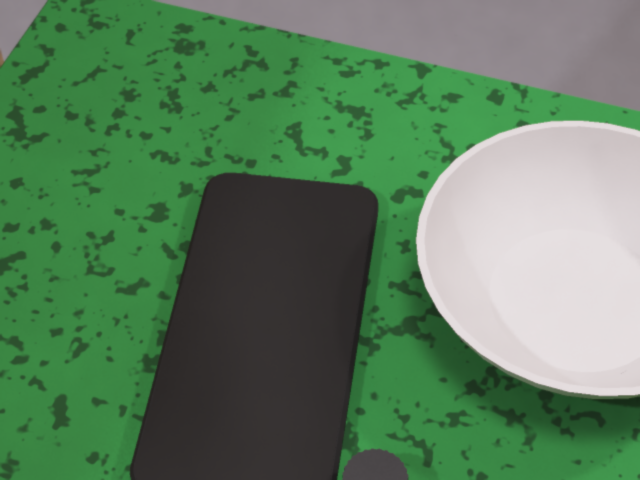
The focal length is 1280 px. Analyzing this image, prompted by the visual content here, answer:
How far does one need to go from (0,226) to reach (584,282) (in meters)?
0.244

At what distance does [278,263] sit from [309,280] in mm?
15

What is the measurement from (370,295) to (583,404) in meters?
0.094

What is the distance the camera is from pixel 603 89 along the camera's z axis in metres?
1.729

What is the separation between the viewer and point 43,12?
2.048 feet

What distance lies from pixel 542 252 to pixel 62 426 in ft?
0.666

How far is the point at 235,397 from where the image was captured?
0.478 m

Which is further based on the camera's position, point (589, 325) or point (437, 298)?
point (589, 325)

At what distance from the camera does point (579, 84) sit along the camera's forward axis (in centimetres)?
173.6

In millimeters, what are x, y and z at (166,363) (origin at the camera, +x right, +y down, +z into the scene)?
(-59, 47, 488)

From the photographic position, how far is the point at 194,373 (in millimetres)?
485

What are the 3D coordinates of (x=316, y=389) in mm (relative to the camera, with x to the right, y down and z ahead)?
(-1, 56, 480)

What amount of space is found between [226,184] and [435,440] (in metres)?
0.145

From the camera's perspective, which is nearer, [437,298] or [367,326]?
[437,298]

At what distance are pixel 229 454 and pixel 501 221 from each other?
0.493 feet

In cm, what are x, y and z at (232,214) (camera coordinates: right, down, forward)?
(-3.6, -1.1, 53.3)

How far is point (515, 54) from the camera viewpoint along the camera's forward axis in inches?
69.82

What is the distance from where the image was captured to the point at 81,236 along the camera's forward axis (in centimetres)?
53.7

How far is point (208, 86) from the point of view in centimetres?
59.1

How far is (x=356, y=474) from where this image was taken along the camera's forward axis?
1.473ft

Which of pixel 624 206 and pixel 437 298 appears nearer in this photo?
pixel 437 298
